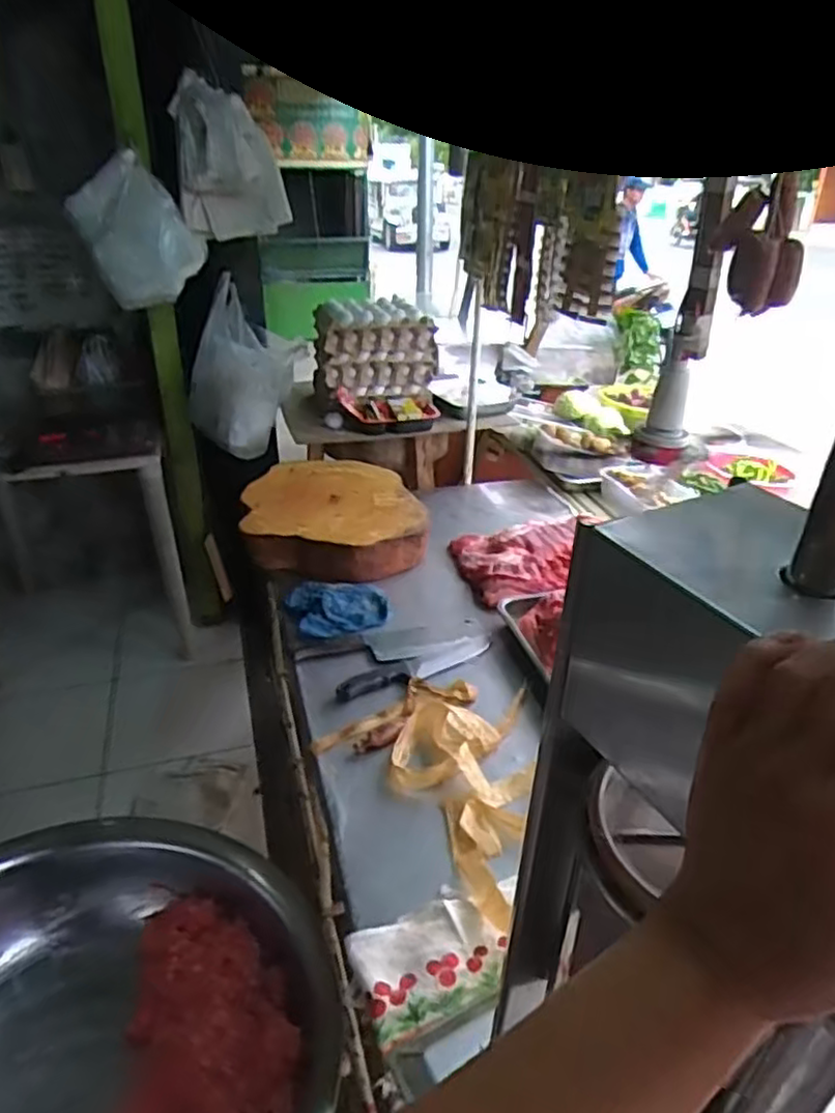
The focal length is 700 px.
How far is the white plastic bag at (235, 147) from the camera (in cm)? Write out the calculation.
Edge pixels: (195, 71), (217, 242)
Physical size: about 41.2 cm
Size in the image = sqrt((217 - 195)^2 + (242 - 71)^2) = 172 px
Distance = focal length * physical size / size in the image = 700 * 41.2 / 172 = 167.7 cm
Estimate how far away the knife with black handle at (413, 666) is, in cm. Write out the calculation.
Edge pixels: (335, 700), (489, 639)
Physical size: about 28.1 cm
Size in the image = sqrt((489 - 335)^2 + (700 - 639)^2) = 166 px
Distance = focal length * physical size / size in the image = 700 * 28.1 / 166 = 118.5 cm
